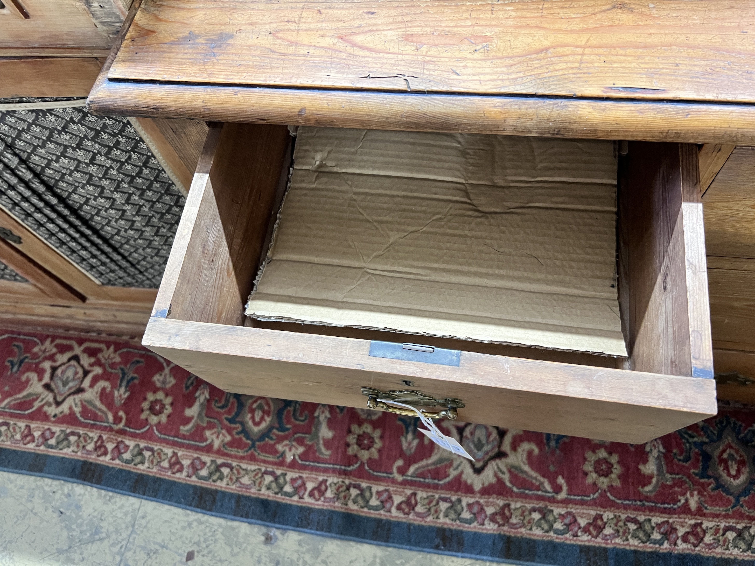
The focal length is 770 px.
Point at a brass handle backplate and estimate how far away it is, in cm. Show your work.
Pixel: (412, 401)
Opposite edges: (362, 394), (462, 407)
Size in the image = √((462 − 362)² + (407 − 394)²) = 101 px
Real size ≈ 8.4 cm
Distance = focal length × real size ÷ size in the image = 770 × 8.4 ÷ 101 = 64.0 cm
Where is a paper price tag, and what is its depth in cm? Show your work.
Pixel: (434, 432)
Opposite edges: (377, 399), (473, 461)
Size in the image = √((473 − 377)² + (461 − 399)²) = 114 px
Real size ≈ 9.7 cm
Distance = focal length × real size ÷ size in the image = 770 × 9.7 ÷ 114 = 65.5 cm
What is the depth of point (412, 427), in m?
0.988
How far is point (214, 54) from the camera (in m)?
0.612
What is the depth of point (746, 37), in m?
0.571
